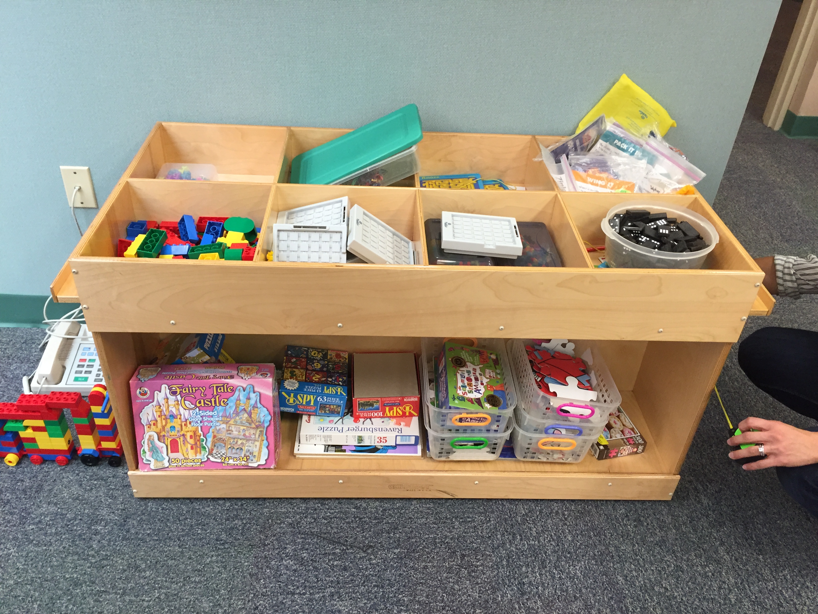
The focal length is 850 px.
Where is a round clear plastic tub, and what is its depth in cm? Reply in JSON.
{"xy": [656, 257], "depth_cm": 153.9}
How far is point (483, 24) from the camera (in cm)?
173.7
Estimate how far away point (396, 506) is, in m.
1.75
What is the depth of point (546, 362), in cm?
180.4
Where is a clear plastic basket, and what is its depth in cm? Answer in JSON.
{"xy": [564, 403], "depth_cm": 171.7}
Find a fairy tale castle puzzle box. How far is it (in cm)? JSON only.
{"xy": [206, 416], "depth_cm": 167.4}
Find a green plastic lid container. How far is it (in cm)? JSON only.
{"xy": [358, 147], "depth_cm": 175.0}
